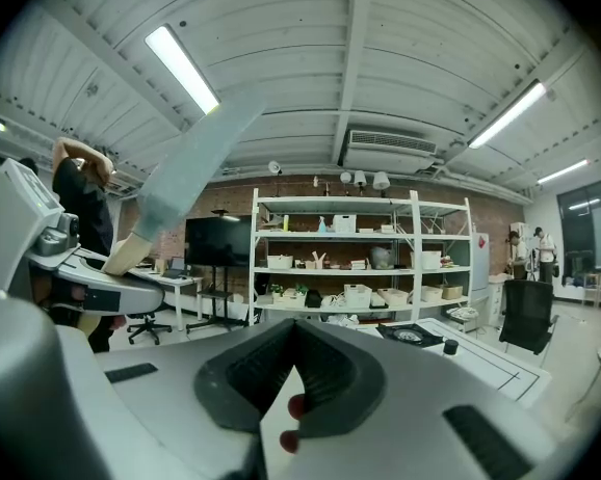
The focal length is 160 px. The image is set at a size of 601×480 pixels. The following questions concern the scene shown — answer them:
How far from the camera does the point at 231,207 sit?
2.627 m

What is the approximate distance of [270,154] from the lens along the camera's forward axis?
2526 millimetres

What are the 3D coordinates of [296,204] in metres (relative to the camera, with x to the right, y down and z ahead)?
(-0.046, -0.468, 2.013)

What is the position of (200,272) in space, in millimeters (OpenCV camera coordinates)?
(-1820, 590, 2511)

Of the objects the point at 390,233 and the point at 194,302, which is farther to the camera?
the point at 194,302

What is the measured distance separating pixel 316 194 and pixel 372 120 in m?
1.363

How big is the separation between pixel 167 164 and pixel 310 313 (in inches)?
80.17

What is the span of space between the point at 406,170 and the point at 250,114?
293.8 centimetres

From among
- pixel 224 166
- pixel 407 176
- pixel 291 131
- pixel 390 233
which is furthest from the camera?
pixel 224 166

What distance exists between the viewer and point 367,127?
182.4 cm

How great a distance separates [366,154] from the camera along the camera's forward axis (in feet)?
6.439

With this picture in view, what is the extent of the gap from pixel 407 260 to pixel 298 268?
176.7 cm

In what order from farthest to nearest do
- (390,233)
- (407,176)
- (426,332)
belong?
(407,176) > (390,233) > (426,332)

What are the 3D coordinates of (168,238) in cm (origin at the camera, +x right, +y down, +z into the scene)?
(-273.7, -4.9, 268.2)

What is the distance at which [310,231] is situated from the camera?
2465 mm

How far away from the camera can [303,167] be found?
95.21 inches

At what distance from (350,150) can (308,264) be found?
5.312 feet

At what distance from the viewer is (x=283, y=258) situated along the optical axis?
5.689 feet

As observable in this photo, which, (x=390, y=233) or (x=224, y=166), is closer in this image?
(x=390, y=233)

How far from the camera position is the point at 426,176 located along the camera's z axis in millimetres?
2258

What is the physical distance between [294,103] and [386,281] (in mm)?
2750

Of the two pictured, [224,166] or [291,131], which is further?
[224,166]

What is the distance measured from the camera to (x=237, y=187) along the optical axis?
8.712 feet
